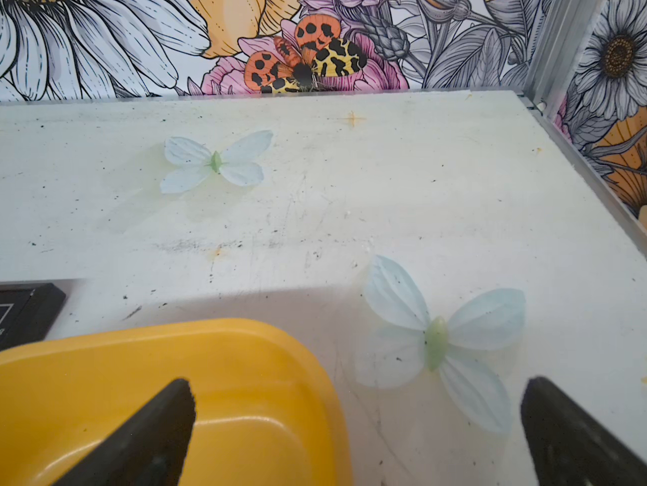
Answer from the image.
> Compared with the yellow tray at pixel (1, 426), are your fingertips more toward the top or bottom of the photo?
top
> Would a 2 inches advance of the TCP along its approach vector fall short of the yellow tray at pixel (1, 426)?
no
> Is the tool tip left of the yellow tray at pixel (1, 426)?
no
